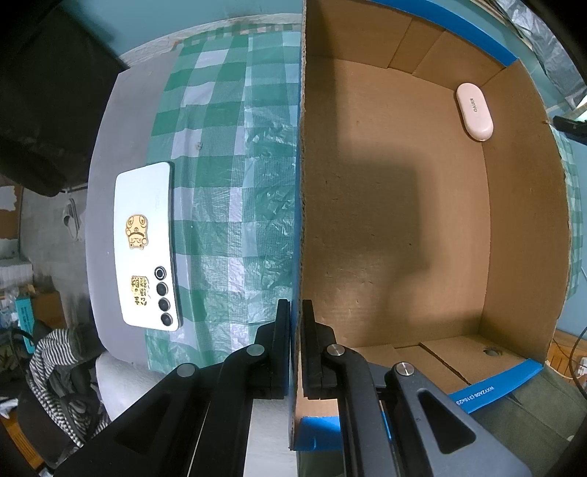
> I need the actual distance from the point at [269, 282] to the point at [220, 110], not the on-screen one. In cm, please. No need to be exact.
17 cm.
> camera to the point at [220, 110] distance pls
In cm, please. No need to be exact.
18 cm.
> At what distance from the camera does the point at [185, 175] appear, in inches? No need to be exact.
7 in.
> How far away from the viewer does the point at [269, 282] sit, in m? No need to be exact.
0.18 m.
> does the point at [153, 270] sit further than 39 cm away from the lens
No.
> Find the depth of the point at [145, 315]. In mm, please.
179 mm.
